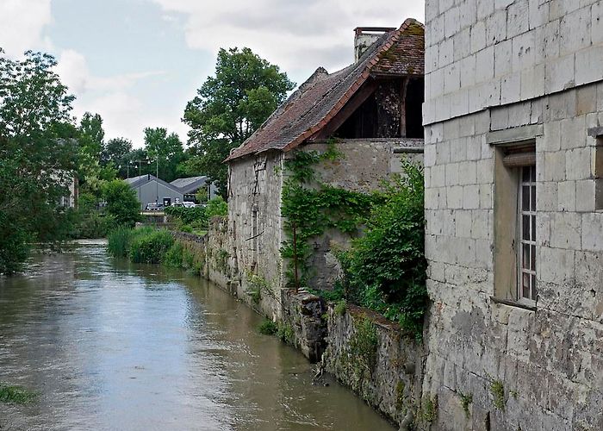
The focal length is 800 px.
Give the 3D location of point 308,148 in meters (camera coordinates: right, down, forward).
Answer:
(0.16, -1.42, 16.92)

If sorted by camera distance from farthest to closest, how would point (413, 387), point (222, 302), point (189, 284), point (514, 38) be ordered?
1. point (189, 284)
2. point (222, 302)
3. point (413, 387)
4. point (514, 38)

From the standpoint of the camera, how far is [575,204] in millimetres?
6734

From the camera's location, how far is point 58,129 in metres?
28.4

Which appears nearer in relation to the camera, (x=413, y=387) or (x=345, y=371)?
(x=413, y=387)

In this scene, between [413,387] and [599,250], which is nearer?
[599,250]

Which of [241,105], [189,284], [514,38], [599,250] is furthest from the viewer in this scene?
[241,105]

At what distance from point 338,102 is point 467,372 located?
9.04 m

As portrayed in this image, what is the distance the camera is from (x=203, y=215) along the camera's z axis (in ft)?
160

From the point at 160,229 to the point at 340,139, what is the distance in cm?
2480

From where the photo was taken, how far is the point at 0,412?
11359mm

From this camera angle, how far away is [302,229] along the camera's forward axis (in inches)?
666

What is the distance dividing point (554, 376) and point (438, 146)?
11.1 feet

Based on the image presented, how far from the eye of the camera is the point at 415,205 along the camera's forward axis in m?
10.2

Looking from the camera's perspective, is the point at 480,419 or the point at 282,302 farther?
the point at 282,302

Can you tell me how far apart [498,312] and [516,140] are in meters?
1.72

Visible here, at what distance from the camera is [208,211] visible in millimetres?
39625

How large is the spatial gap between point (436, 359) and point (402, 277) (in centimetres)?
108

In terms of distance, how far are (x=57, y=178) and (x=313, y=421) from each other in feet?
68.5

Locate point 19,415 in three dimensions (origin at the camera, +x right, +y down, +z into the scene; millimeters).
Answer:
(-3982, 2827, 11250)

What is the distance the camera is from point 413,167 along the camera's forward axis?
1087cm

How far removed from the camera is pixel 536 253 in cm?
742

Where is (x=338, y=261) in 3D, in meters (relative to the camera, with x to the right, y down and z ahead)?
(0.76, 0.96, 16.61)
